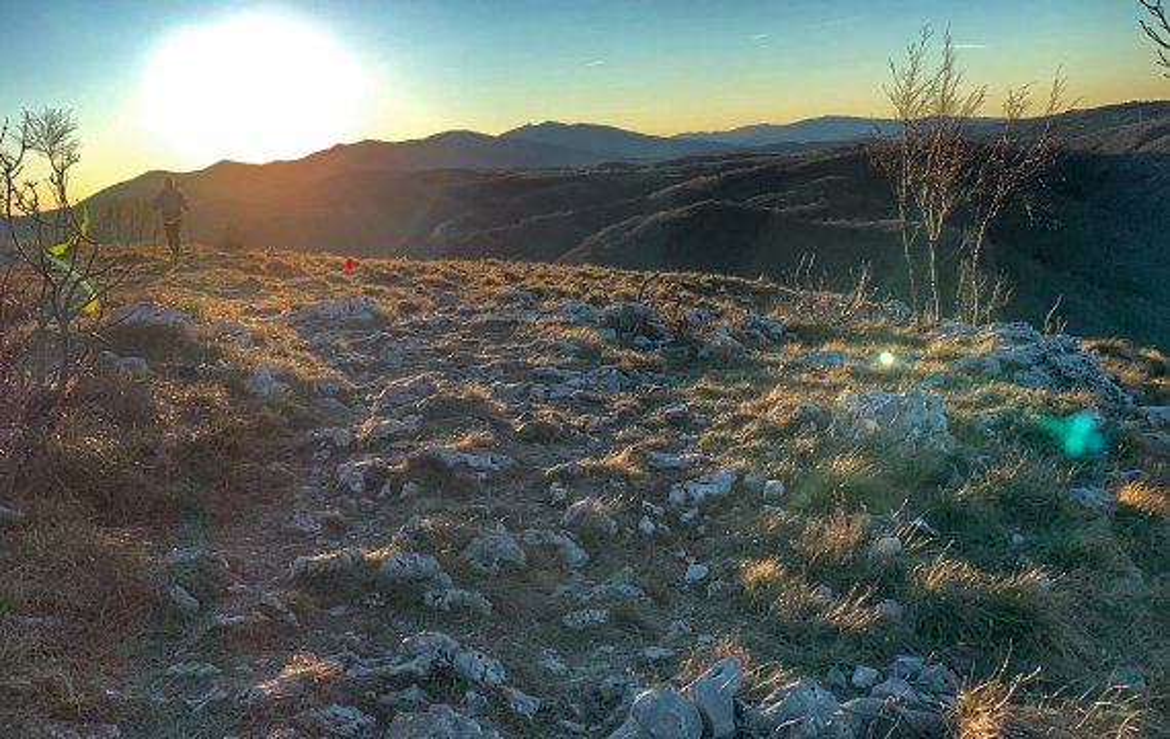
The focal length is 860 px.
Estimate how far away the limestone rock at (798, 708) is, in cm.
378.3
